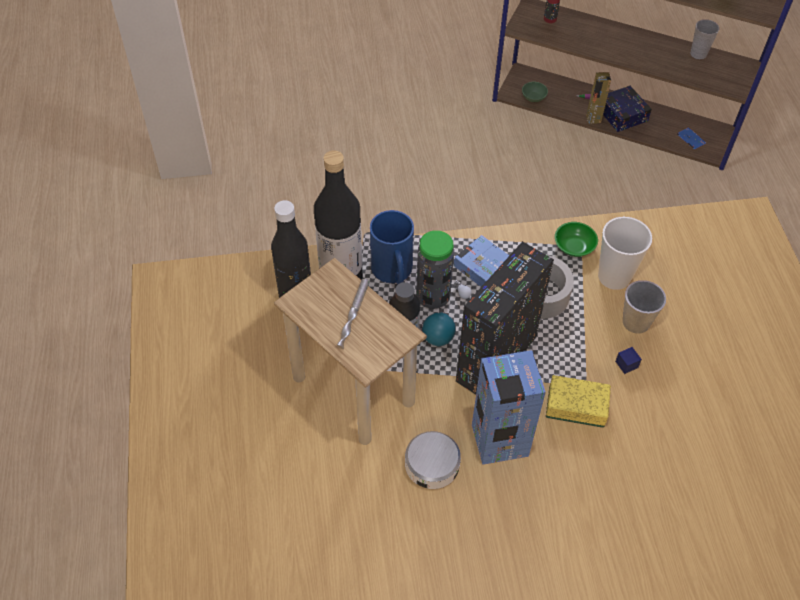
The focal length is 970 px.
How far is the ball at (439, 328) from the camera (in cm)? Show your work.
Physical size ≈ 5.4 cm
Edge pixels: (439, 312), (439, 345)
Size in pixels = 345 − 312 = 33 px
Distance = focal length × physical size ÷ size in pixels = 970 × 5.4 ÷ 33 = 158.7 cm
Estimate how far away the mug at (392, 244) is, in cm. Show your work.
Physical size ≈ 12.6 cm
Edge pixels: (392, 210), (392, 282)
Size in pixels = 282 − 210 = 72 px
Distance = focal length × physical size ÷ size in pixels = 970 × 12.6 ÷ 72 = 169.8 cm
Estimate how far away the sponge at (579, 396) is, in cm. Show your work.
Physical size ≈ 6.9 cm
Edge pixels: (575, 422), (582, 380)
Size in pixels = √((582 − 575)² + (422 − 380)²) = 43 px
Distance = focal length × physical size ÷ size in pixels = 970 × 6.9 ÷ 43 = 155.7 cm
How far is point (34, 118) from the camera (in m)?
3.258
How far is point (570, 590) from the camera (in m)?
1.389
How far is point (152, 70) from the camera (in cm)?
274.3
